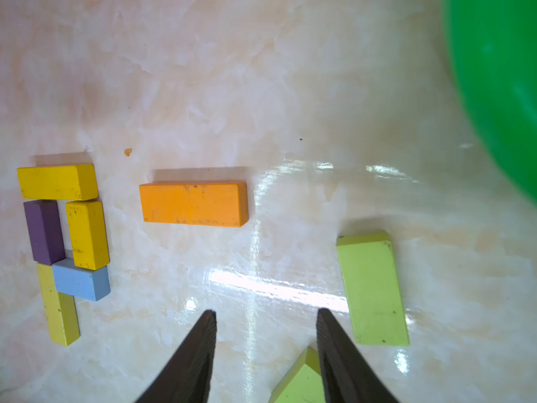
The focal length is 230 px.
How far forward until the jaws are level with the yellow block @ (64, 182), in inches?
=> 5.0in forward.
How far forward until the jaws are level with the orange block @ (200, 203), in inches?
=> 3.2in forward.
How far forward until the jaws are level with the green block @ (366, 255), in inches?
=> 1.6in forward.
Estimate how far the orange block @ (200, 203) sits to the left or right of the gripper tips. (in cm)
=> Estimate: 4.5cm left.
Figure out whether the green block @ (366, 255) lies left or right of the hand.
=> Right, no doubt.
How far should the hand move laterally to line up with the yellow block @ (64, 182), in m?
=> For the yellow block @ (64, 182): 0.184m left.
